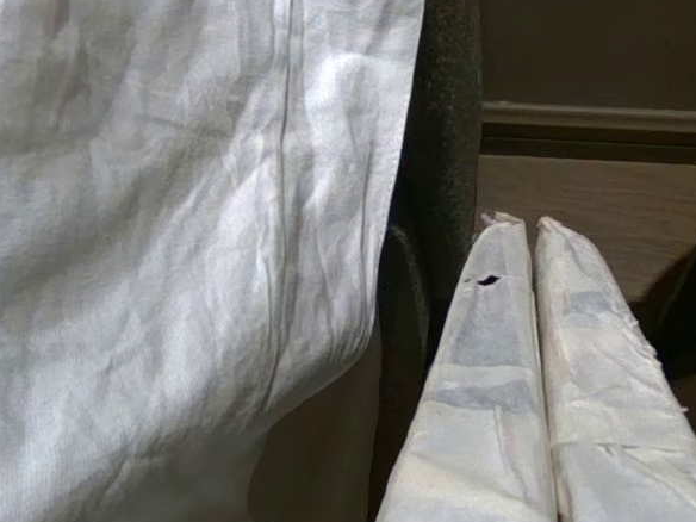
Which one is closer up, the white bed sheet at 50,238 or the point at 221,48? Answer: The white bed sheet at 50,238
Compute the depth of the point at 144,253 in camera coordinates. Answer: 192 millimeters
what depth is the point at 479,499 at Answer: 75 millimeters
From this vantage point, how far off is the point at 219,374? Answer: 190 millimeters
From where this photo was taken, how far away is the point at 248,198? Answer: 215 millimeters
